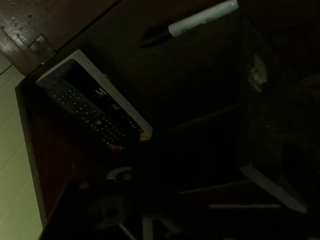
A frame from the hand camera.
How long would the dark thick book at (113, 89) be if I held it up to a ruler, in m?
About 0.178 meters, I think.

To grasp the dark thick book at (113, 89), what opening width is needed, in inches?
Looks like 3.4 inches.

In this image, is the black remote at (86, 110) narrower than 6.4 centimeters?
No

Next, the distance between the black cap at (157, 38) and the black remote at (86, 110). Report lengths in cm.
Around 17.0 centimeters.

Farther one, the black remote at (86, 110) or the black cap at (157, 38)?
The black remote is deeper.

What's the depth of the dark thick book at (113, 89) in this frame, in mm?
That's 415 millimeters.

